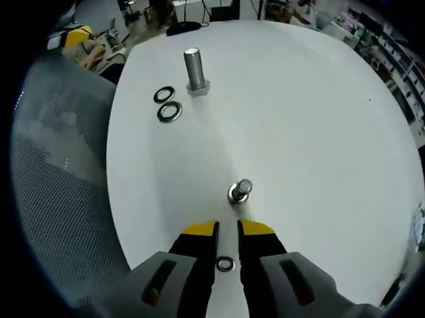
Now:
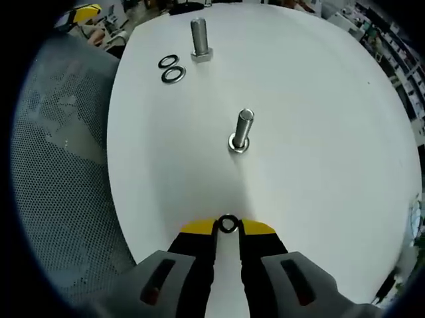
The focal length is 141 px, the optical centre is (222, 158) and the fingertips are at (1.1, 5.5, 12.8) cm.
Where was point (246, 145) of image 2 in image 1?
[245, 197]
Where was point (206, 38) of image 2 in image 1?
[202, 71]
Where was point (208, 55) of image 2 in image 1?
[205, 89]
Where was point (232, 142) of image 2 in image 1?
[231, 193]
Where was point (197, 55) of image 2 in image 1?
[193, 89]
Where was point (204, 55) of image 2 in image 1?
[200, 89]
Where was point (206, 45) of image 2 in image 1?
[202, 78]
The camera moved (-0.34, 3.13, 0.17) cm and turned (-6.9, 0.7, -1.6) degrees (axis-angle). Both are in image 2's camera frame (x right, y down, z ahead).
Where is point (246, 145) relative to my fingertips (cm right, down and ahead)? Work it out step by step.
In image 1: (245, 197)
Lens distortion: small
Without the rotation = (245, 197) rotated by (6.9, -0.7, 1.6) degrees = (242, 180)
Disparity in y = 180 - 145 = 35 px
Pixels from centre = 180 - 158 = 22 px
Depth = (focal length * move down - pixels from centre * move ahead) / disparity = (141 * 3.13 - 22 * 0.17) / 35 = (441.33 - 3.74) / 35 = 437.59 / 35 = 12.5 cm
Right of the camera = (x - centre x) * depth / focal length = (246 - 222) * 12.5 / 141 = 2.1 cm
Down from the camera = (y - centre y) * depth / focal length = (145 - 158) * 12.5 / 141 = -1.2 cm
Offset = (right, down, depth) - fingertips = (2.1, -1.2, 12.5) - (1.1, 5.5, 12.8) = (1.0, -6.7, -0.3) cm
Would closing now pinch that exact spot? no
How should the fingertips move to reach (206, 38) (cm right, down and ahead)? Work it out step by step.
In image 1: (202, 71)
Lens distortion: too large to triangulate
Estimated depth ≈ 13.9 cm
Right of the camera ≈ -2.1 cm
Down from the camera ≈ -16.5 cm
Offset = (right, down, depth) - fingertips = (-2.1, -16.5, 13.9) - (1.1, 5.5, 12.8) = (-3.2, -22.0, 1.1) cm
Would closing now pinch that exact spot? no
